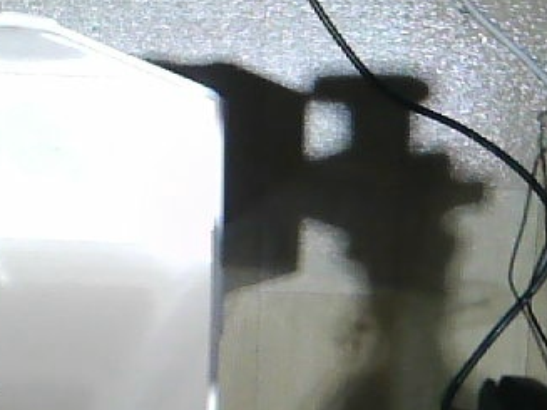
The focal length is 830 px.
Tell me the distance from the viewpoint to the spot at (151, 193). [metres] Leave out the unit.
0.777
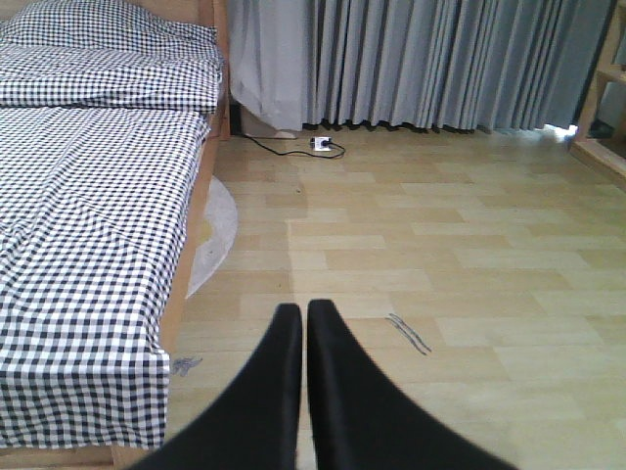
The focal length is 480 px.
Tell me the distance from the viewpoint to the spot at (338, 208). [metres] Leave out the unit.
2.122
